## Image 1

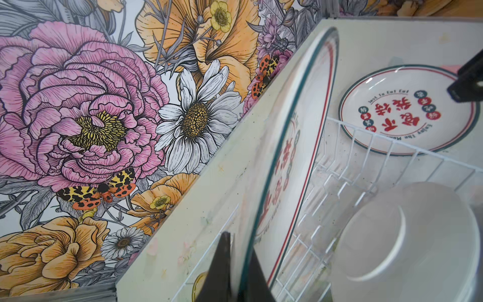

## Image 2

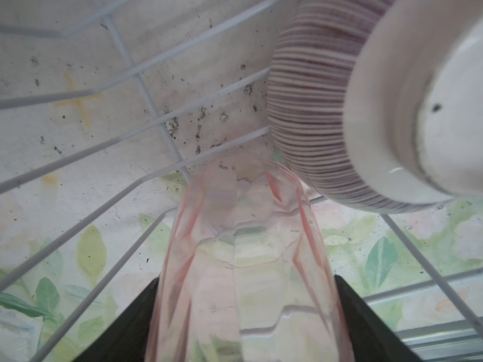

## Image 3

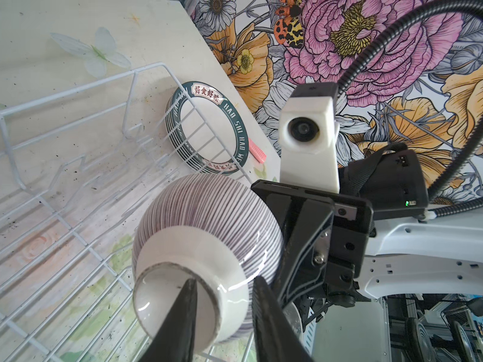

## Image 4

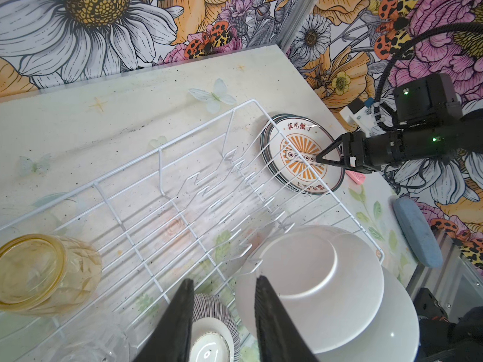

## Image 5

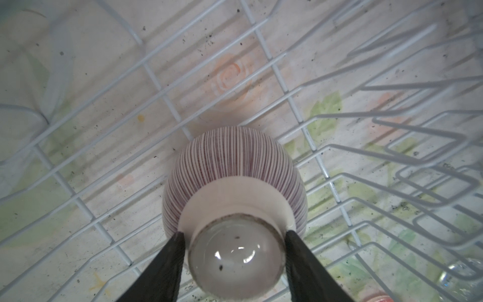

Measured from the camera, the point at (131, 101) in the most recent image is 151 mm away.
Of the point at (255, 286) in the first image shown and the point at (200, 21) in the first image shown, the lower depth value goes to the point at (255, 286) in the first image shown.
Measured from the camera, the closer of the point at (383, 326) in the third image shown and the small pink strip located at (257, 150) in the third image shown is the small pink strip located at (257, 150) in the third image shown.
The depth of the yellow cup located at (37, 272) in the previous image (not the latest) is 176 mm.
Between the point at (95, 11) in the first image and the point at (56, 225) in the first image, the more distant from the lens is the point at (56, 225) in the first image.
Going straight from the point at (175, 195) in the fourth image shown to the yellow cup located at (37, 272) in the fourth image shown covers 209 mm.
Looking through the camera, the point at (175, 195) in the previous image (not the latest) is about 367 mm away.
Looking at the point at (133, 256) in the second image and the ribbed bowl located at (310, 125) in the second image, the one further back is the point at (133, 256) in the second image.
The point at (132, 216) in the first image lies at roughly 533 mm from the camera.
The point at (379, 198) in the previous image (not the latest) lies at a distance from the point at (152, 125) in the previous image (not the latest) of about 596 mm.
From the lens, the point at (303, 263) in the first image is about 334 mm away.
